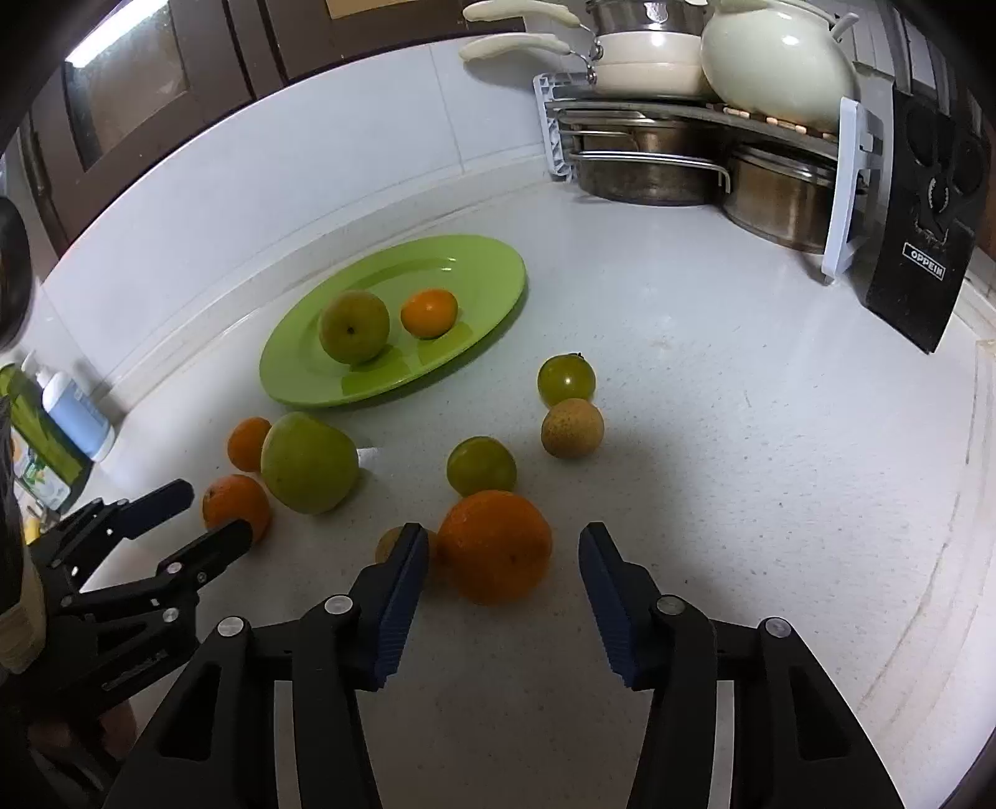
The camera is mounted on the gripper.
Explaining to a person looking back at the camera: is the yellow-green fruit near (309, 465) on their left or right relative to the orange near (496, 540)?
right
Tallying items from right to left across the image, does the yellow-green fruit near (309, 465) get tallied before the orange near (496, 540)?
no
